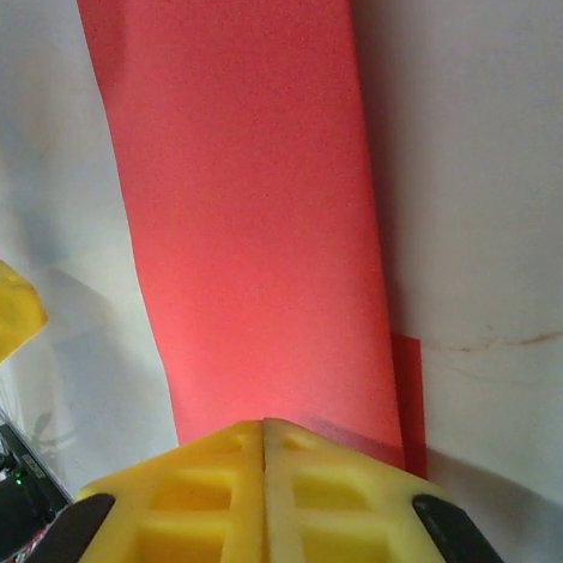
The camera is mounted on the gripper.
the long red strip at (231, 98) horizontal offset from tool tip = Left: 0.007 m
the long red strip at (231, 98) vertical alignment error from the gripper axis, hand camera = Up: 0.061 m
the long red strip at (231, 98) distance to camera = 0.099 m
